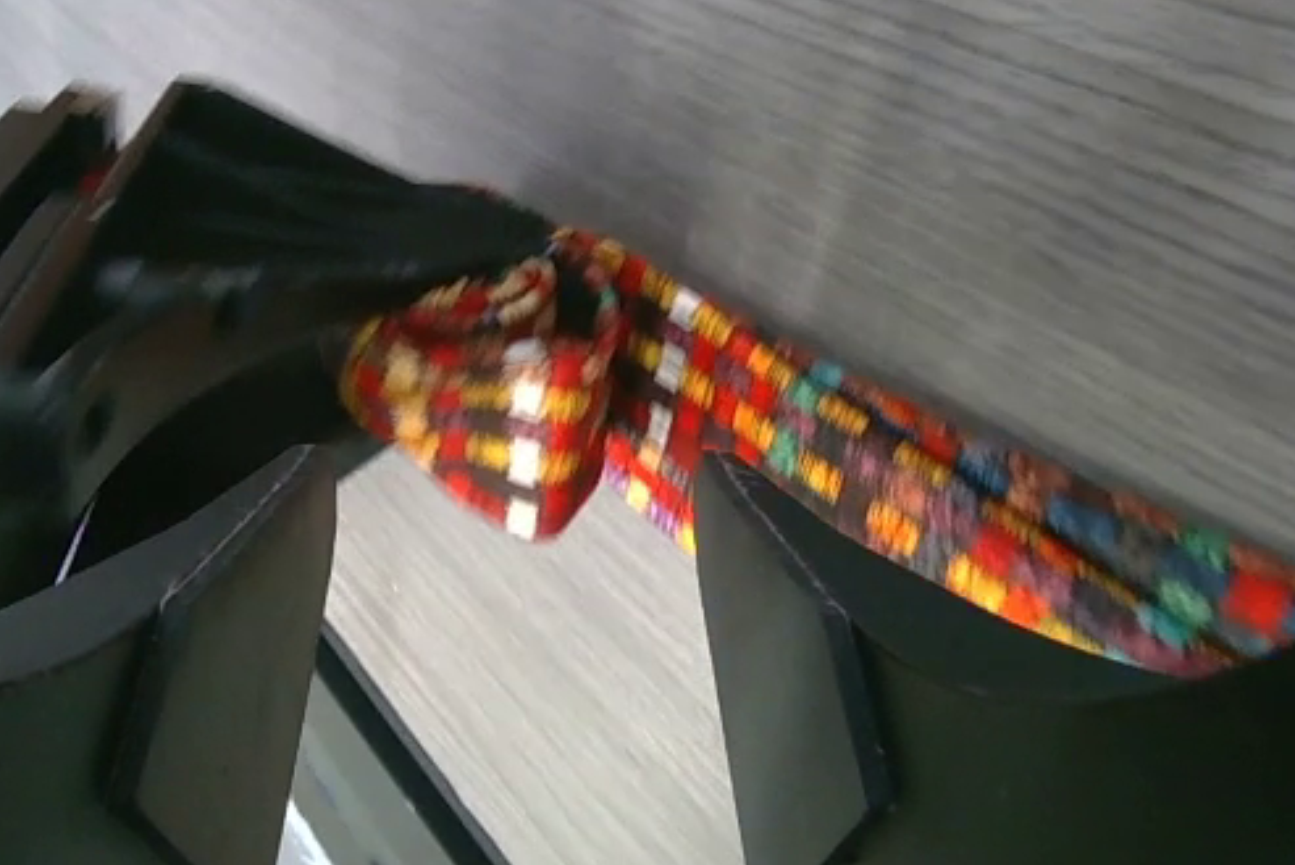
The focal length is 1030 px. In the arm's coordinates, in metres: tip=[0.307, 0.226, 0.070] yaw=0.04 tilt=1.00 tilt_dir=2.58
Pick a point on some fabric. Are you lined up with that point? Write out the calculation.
Fabric: pixel (568, 372)
Where the gripper would land if it went straight down: (749, 378)
Gap right in the picture ~ -0.019 m
Gap up in the picture ~ 0.002 m
Picture right, in the arm's axes = (cos(yaw), sin(yaw)) = (cos(0.04), sin(0.04)) = (0.999, 0.040)
Picture up, in the arm's axes = (-sin(yaw), cos(yaw)) = (-0.040, 0.999)
Move = gap right * picture right + gap up * picture up = -0.019 * (0.999, 0.040) + 0.002 * (-0.040, 0.999) = (-0.019, 0.001) m
New position = tip + move = (0.307, 0.226) + (-0.019, 0.001) = (0.288, 0.227) m
Length of the move = sqrt((-0.019)**2 + 0.001**2) = 0.019 m
Lined up (within 0.02 m)? 0.019 < 0.02, so yes
